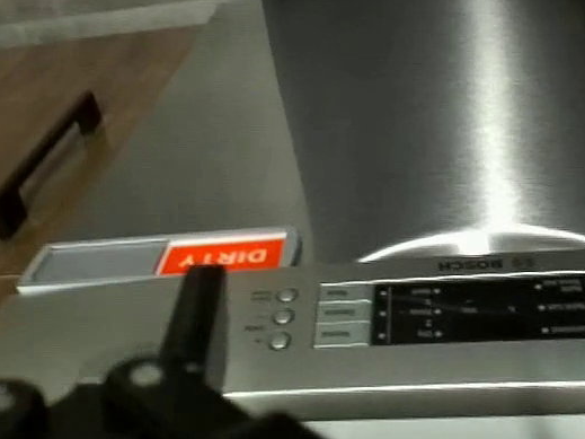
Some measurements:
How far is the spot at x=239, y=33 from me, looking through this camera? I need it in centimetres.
96.0 centimetres
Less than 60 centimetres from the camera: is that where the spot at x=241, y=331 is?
Yes
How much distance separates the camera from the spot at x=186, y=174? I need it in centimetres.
64.7 centimetres
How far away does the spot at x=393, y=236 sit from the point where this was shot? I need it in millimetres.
520 millimetres
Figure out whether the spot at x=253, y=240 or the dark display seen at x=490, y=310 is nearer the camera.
The dark display seen at x=490, y=310
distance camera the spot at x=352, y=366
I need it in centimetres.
41.3 centimetres
